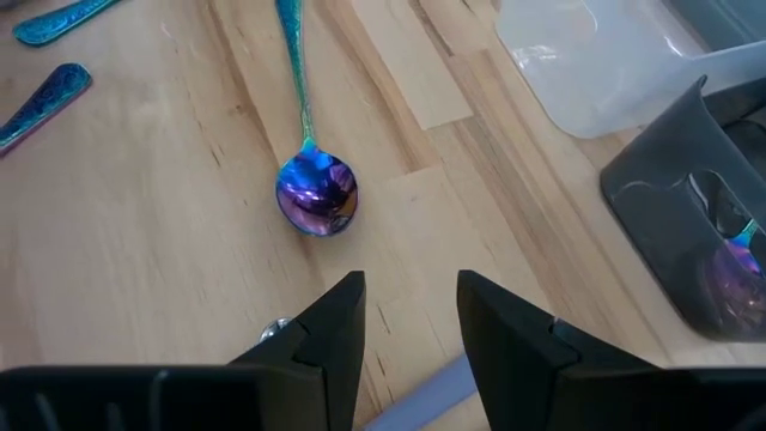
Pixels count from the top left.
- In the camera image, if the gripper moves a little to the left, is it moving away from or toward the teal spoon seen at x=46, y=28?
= toward
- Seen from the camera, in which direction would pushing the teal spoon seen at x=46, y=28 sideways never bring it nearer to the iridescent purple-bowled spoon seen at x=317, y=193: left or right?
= left
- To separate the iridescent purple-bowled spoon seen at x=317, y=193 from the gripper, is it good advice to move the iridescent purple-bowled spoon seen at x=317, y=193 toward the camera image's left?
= yes
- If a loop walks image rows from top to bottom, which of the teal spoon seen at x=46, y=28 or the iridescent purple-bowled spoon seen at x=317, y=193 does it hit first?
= the teal spoon
